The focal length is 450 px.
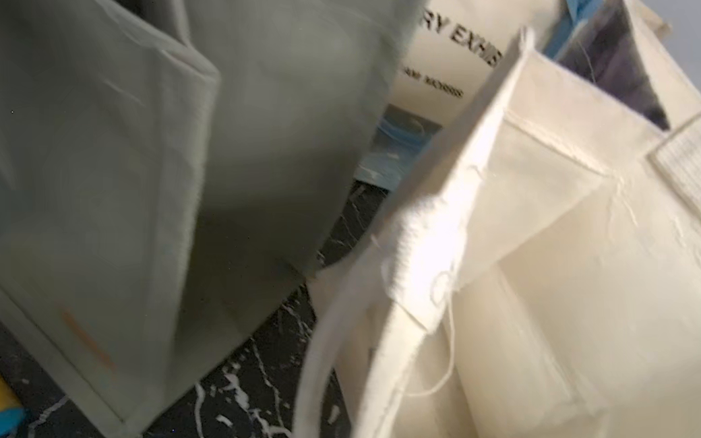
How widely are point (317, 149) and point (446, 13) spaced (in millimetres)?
178

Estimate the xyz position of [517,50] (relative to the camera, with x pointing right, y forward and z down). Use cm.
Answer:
(6.2, 17.0, -5.6)

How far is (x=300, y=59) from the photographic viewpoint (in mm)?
201

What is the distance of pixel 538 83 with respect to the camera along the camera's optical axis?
0.578 feet

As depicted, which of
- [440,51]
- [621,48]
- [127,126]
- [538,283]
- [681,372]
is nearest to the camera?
[127,126]

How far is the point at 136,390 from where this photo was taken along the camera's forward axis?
0.31 metres

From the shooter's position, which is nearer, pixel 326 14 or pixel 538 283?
pixel 326 14

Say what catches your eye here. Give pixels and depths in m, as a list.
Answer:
- bag (663,343): 0.234 m

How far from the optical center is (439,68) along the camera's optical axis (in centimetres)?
39.2

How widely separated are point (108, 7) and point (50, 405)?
29.2cm

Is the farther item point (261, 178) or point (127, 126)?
point (261, 178)

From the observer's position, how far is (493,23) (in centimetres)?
35.9

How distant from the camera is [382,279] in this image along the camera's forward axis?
14.7cm

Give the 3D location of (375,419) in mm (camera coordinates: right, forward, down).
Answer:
(8, 135, 59)

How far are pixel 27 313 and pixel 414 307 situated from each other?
0.31 metres

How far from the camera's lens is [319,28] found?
0.623 ft

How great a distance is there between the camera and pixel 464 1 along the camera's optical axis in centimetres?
34.8

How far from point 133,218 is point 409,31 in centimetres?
12.6
